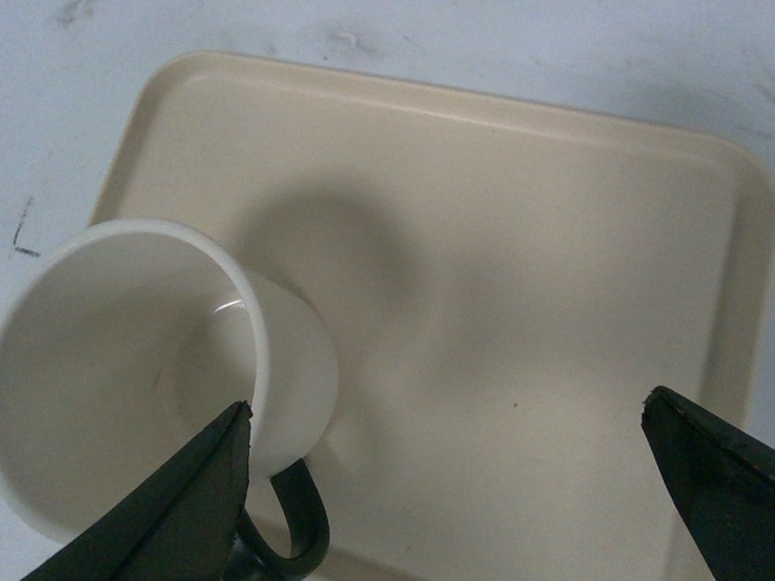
forward gap from the gripper tips along the tool axis to the mug near (144,364) (cm): 9.5
